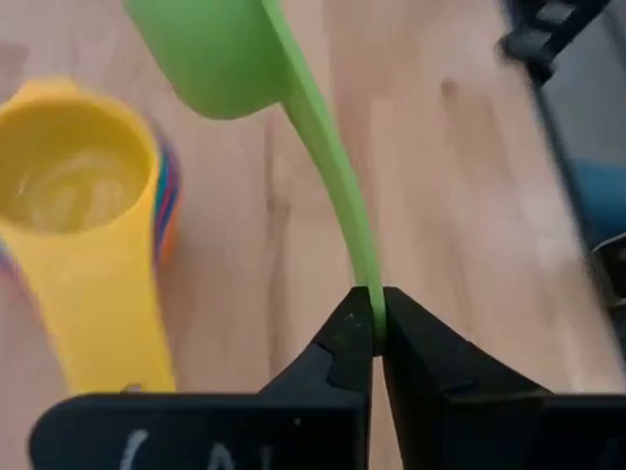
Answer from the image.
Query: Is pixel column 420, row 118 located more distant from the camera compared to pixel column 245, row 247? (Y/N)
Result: Y.
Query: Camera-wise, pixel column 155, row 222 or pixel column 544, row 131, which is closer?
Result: Pixel column 155, row 222.
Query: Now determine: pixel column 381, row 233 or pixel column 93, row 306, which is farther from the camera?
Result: Pixel column 381, row 233.
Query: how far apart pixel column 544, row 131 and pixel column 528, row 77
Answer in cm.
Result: 6.1 cm.
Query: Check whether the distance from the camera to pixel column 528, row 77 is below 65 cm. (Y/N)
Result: Y.
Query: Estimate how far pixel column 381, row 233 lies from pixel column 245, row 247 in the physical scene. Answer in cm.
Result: 8.4 cm.
